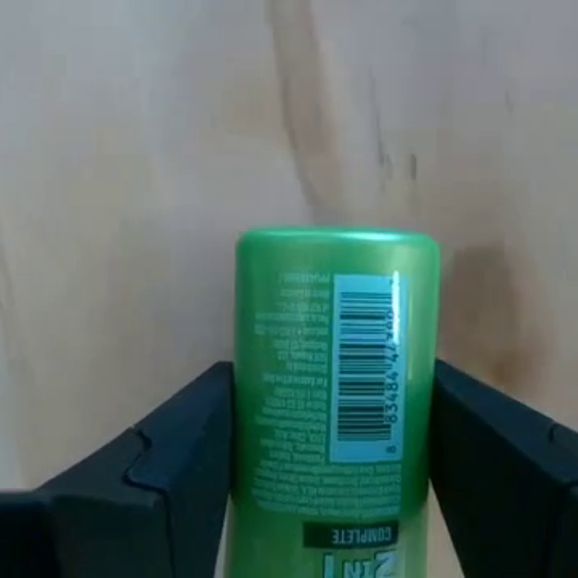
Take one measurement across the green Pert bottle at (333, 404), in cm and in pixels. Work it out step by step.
Actual size ≈ 3.2 cm
Endpoints: (235, 401), (429, 407)
Size in the image = √((429 − 235)² + (407 − 401)²) = 194 px
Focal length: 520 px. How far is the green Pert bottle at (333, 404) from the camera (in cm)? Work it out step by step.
Distance = focal length × actual size ÷ size in the image = 520 × 3.2 ÷ 194 = 8.6 cm
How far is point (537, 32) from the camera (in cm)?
10.7
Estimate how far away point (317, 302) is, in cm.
8.0
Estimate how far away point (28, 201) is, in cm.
12.4
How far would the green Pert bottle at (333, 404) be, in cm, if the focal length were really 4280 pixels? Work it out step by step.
Distance = focal length × actual size ÷ size in the image = 4280 × 3.2 ÷ 194 = 70.6 cm
